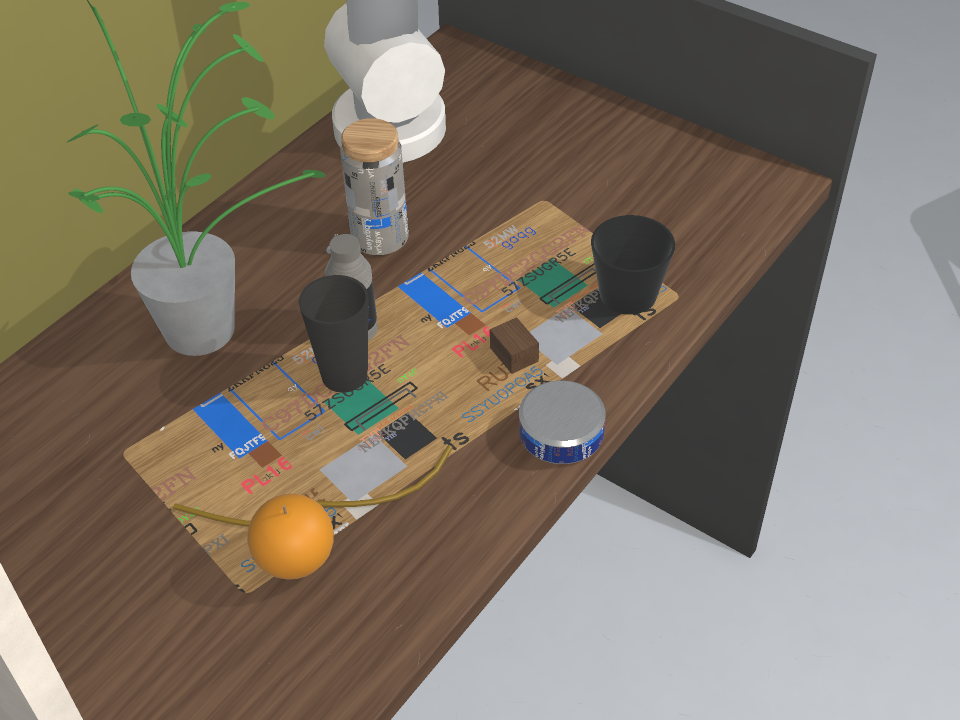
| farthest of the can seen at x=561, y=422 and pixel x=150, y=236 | pixel x=150, y=236 |
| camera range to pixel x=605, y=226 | 1.39 metres |
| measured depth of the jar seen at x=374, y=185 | 1.39 metres |
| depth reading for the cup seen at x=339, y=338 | 1.26 metres |
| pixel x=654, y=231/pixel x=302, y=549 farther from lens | pixel x=654, y=231 |
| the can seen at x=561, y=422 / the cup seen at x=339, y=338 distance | 0.23 metres |
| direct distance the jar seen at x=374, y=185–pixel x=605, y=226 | 0.25 metres |
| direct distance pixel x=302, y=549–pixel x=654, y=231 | 0.53 metres |
